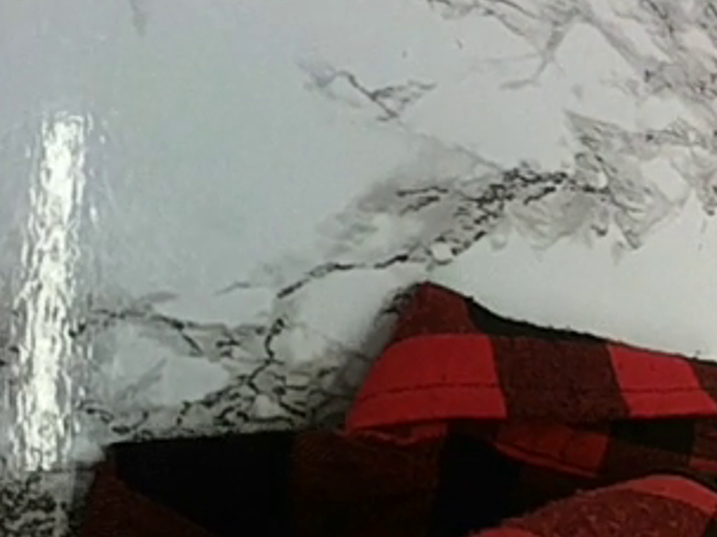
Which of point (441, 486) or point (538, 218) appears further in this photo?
point (538, 218)

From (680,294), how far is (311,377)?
13.8 cm

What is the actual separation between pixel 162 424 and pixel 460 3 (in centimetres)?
13.6

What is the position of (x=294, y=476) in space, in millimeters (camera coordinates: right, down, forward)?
(-13, 43, 161)

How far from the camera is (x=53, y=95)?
0.15 m

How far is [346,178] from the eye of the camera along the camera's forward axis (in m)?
0.19

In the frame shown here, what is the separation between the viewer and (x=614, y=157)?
23.8 centimetres

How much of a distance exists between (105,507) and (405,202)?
0.10 metres

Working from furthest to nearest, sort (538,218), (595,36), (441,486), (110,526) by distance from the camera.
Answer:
(595,36)
(538,218)
(441,486)
(110,526)

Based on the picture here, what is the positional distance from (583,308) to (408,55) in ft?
0.29

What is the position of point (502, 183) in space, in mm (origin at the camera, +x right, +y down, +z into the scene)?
(39, -23, 213)

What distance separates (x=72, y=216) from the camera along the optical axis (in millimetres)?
155

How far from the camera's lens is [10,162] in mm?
149

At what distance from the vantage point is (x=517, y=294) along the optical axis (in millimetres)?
213

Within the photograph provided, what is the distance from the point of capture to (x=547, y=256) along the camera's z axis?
0.721 feet

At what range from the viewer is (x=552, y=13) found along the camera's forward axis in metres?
0.23

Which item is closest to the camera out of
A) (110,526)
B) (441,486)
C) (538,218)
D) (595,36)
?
(110,526)

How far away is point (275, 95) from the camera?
18.1 cm

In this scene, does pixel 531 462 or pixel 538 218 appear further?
pixel 538 218

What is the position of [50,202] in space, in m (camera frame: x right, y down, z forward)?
(-0.062, -0.014, 0.153)

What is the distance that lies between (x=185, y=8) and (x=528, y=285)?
0.12 metres

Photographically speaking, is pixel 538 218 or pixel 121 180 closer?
pixel 121 180

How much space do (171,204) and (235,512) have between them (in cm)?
6.6
